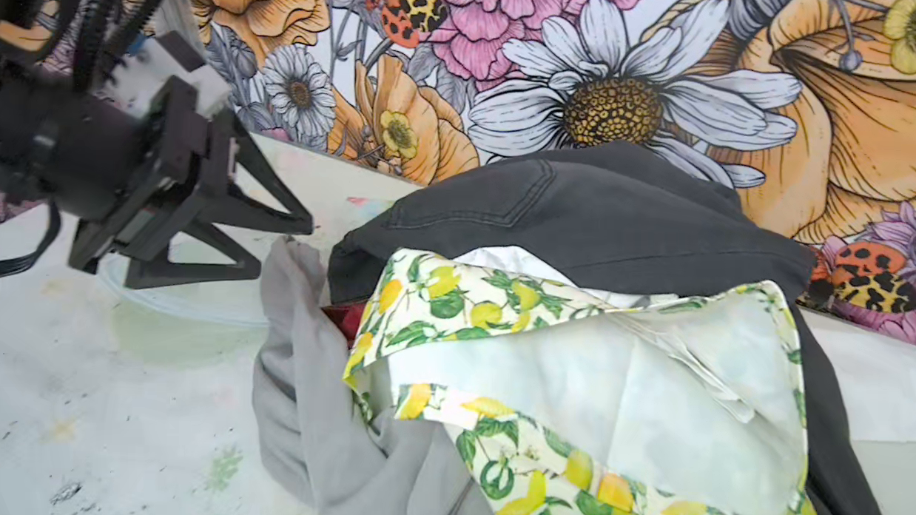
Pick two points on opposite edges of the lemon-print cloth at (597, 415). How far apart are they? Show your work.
Real size ~ 19.0 cm
Edge pixels: (477, 481), (788, 312)
Size in the image = sqrt((788 - 477)**2 + (481 - 312)**2) = 354 px
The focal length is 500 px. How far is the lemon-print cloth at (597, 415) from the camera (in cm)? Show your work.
Depth = focal length * real size / size in the image = 500 * 19.0 / 354 = 26.8 cm
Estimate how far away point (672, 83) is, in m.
0.481
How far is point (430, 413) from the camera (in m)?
0.243
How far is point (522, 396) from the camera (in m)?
0.254
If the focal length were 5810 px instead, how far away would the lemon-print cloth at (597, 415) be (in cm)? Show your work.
Depth = focal length * real size / size in the image = 5810 * 19.0 / 354 = 311.8 cm
